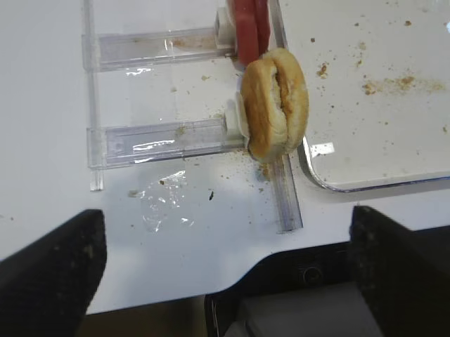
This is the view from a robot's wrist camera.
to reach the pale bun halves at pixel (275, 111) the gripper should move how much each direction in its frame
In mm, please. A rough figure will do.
The pale bun halves at pixel (275, 111) are 38 millimetres right, 4 millimetres up and 149 millimetres forward.
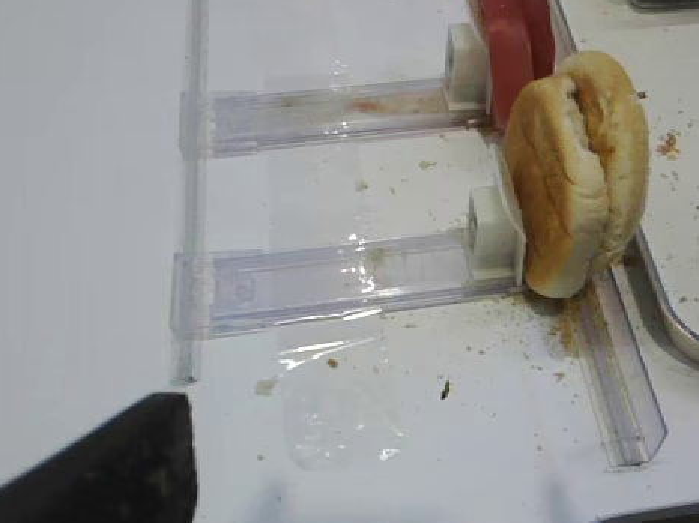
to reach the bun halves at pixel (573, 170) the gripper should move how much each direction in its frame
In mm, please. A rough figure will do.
The bun halves at pixel (573, 170) are 44 millimetres right, 8 millimetres up and 151 millimetres forward.
